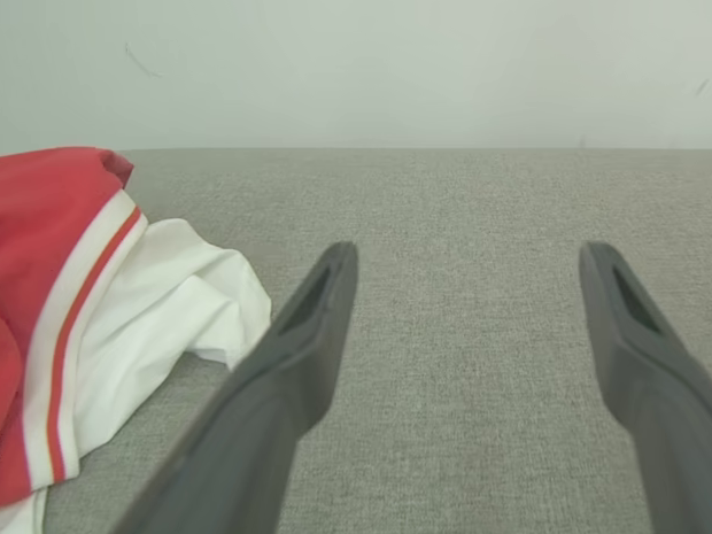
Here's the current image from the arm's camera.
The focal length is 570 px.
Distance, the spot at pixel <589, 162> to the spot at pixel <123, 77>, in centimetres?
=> Best guess: 44.9 centimetres.
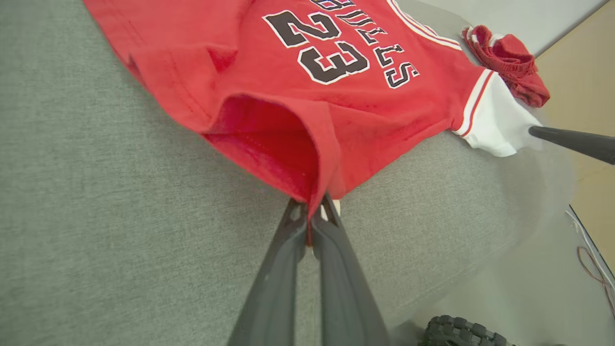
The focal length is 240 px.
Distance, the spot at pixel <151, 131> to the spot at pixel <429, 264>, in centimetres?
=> Best guess: 22.6 centimetres.
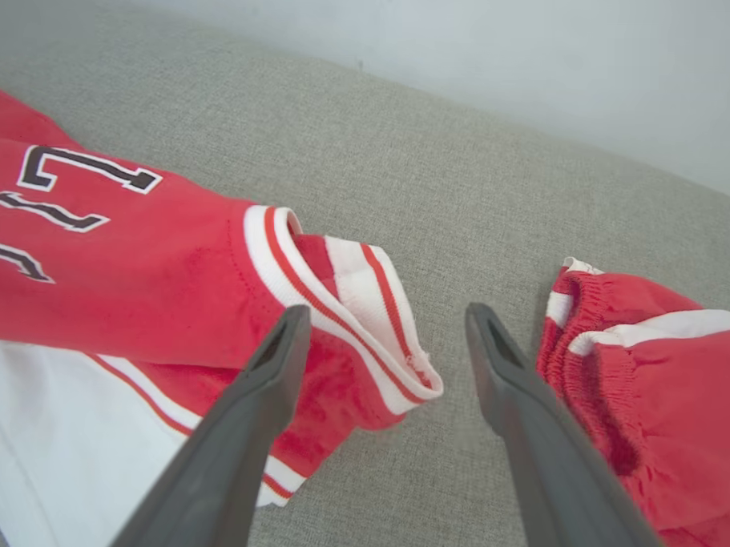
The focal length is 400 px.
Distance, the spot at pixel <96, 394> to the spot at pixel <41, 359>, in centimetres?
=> Best guess: 3.4 centimetres.
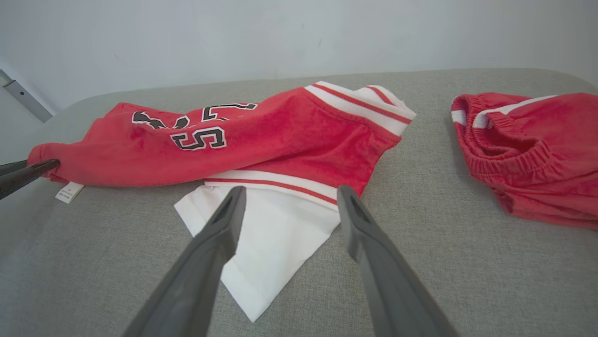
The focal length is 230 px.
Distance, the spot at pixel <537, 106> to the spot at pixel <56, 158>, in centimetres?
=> Best guess: 51.2 centimetres.
